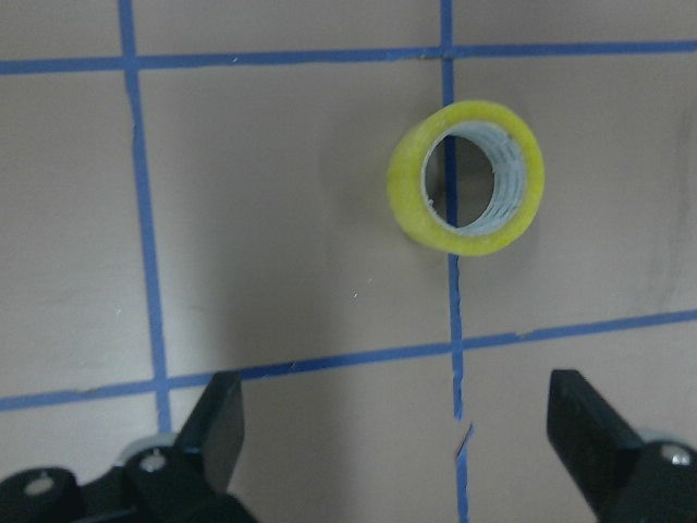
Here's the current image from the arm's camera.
point (661, 217) depth value:
0.45 meters.
point (659, 361) z distance from camera:
0.47 meters.
more distant: point (31, 432) or point (611, 254):
Point (611, 254).
point (115, 363) depth:
0.38 meters.
measured depth of point (300, 312):
0.40 meters.
